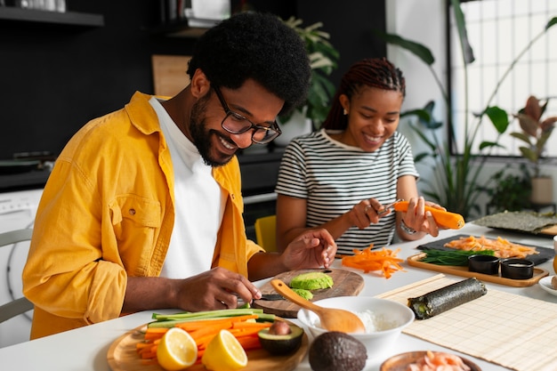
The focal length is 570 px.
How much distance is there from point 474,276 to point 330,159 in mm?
907

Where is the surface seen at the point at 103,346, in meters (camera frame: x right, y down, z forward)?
(-0.35, 0.33, 1.16)

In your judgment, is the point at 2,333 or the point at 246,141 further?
the point at 2,333

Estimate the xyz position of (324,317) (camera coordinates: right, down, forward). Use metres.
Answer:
(0.09, 0.26, 1.12)

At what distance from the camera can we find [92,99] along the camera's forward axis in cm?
394

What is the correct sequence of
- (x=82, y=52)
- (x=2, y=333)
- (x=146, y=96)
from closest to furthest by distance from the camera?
1. (x=146, y=96)
2. (x=2, y=333)
3. (x=82, y=52)

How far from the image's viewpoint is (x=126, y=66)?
161 inches

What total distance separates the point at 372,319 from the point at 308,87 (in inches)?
26.2

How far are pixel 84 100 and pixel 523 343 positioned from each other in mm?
3441

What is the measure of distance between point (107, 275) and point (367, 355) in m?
0.64

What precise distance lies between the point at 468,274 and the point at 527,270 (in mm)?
157

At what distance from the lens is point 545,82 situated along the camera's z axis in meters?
4.75

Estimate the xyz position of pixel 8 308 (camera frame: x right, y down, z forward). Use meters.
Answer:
(-0.78, 0.36, 1.66)

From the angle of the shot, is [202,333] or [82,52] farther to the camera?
[82,52]

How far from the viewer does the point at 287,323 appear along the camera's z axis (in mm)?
1141

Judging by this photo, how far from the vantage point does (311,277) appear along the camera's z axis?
1.50m

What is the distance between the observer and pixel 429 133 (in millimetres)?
5105

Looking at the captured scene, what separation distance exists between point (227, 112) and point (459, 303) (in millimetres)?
729

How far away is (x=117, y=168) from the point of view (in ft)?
4.76

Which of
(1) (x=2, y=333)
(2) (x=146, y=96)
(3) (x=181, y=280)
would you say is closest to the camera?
(3) (x=181, y=280)

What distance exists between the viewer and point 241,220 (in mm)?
1783

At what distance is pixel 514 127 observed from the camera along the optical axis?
495cm

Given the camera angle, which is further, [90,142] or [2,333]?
[2,333]
